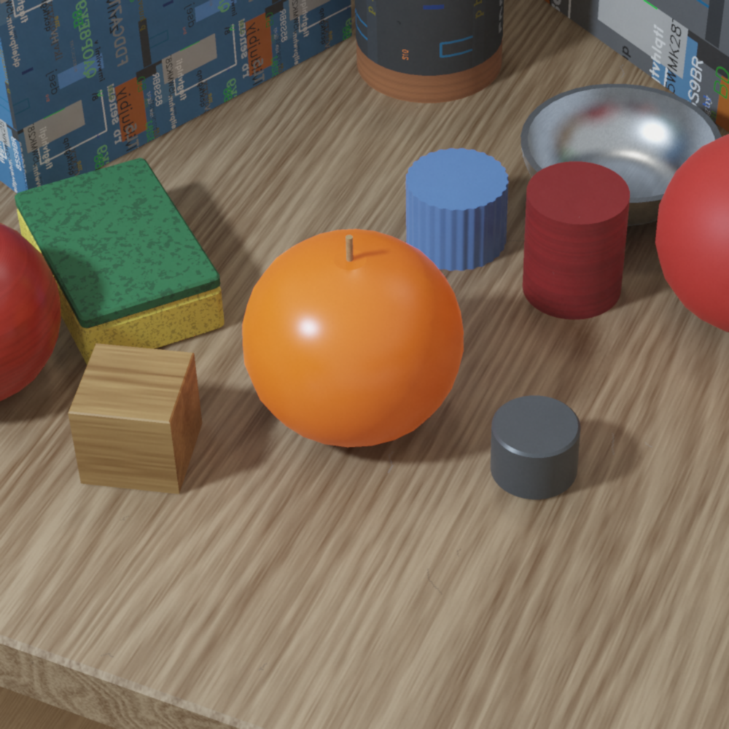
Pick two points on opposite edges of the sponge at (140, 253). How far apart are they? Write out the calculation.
Actual span ≈ 5.8 cm
Endpoints: (56, 280), (194, 236)
Span in pixels = sqrt((194 - 56)^2 + (280 - 236)^2) = 145 px
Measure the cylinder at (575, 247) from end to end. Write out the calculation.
Actual span ≈ 6.2 cm
Endpoints: (572, 318), (579, 162)
Span in pixels = sqrt((579 - 572)^2 + (318 - 162)^2) = 156 px
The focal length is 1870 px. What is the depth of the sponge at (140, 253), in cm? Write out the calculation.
Distance from the camera = focal length * actual span / span in pixels = 1870 * 5.8 / 145 = 74.8 cm
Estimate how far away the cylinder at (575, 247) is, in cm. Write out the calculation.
Distance from the camera = focal length * actual span / span in pixels = 1870 * 6.2 / 156 = 74.3 cm
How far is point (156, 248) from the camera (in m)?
0.74
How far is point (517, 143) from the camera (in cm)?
83.1
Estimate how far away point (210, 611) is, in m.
0.64
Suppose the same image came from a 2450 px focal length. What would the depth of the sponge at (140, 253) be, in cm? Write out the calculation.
Distance from the camera = focal length * actual span / span in pixels = 2450 * 5.8 / 145 = 98.0 cm
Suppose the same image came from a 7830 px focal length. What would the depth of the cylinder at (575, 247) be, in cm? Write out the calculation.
Distance from the camera = focal length * actual span / span in pixels = 7830 * 6.2 / 156 = 311.2 cm
